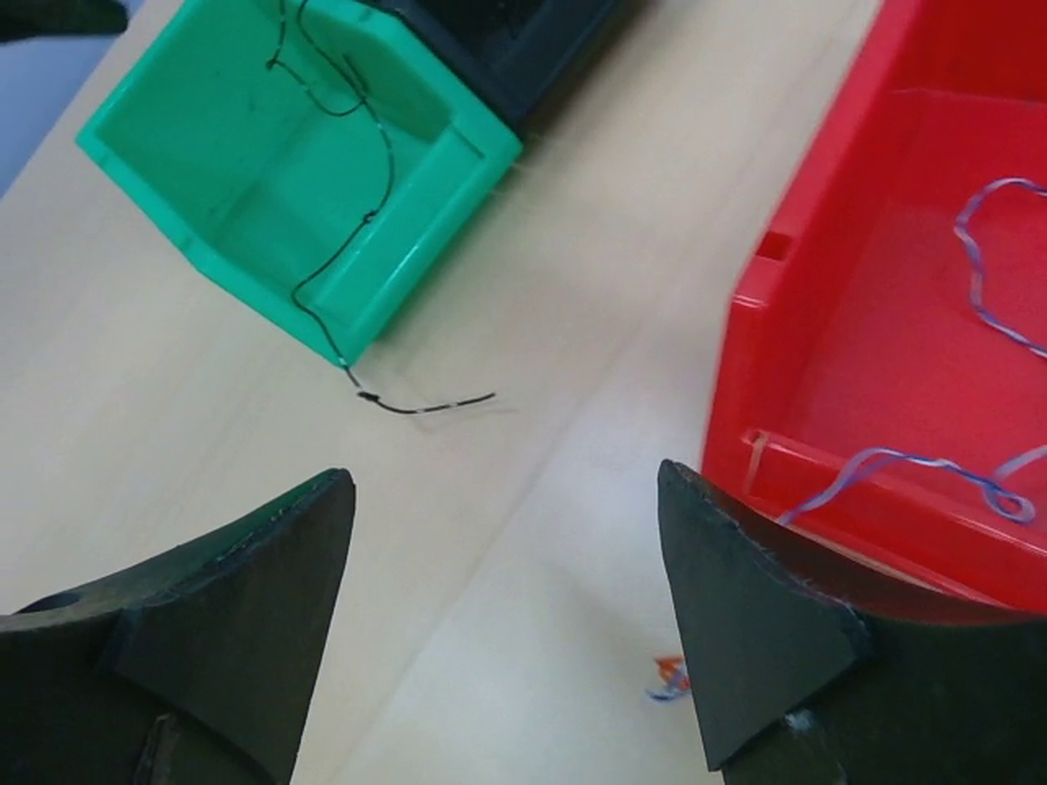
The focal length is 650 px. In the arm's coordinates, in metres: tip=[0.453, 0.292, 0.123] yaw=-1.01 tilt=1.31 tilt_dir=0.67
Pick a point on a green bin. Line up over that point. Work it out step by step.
Green bin: at (220, 143)
Going straight down, the gripper lands at: (613, 549)
Error right in the image ≈ -0.187 m
Error up in the image ≈ 0.220 m
Image right, in the arm's axes = (cos(yaw), sin(yaw)) = (cos(-1.01), sin(-1.01)) = (0.532, -0.847)
Image up, in the arm's axes = (-sin(yaw), cos(yaw)) = (0.847, 0.532)
Move = error right × image right + error up × image up = -0.187 × (0.532, -0.847) + 0.220 × (0.847, 0.532) = (0.087, 0.275) m
Goal = tip + move = (0.453, 0.292) + (0.087, 0.275) = (0.540, 0.567) m
Length of the move = √(0.087² + 0.275²) = 0.288 m
Lined up to begin with (within 0.02 m)? 0.288 ≥ 0.02, so no
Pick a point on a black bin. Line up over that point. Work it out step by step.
Black bin: at (507, 48)
Going straight down, the gripper lands at: (613, 549)
Error right in the image ≈ -0.013 m
Error up in the image ≈ 0.188 m
Image right, in the arm's axes = (cos(yaw), sin(yaw)) = (cos(-1.01), sin(-1.01)) = (0.532, -0.847)
Image up, in the arm's axes = (-sin(yaw), cos(yaw)) = (0.847, 0.532)
Move = error right × image right + error up × image up = -0.013 × (0.532, -0.847) + 0.188 × (0.847, 0.532) = (0.152, 0.111) m
Goal = tip + move = (0.453, 0.292) + (0.152, 0.111) = (0.605, 0.403) m
Length of the move = √(0.152² + 0.111²) = 0.188 m
Lined up to begin with (within 0.02 m)? 0.188 ≥ 0.02, so no
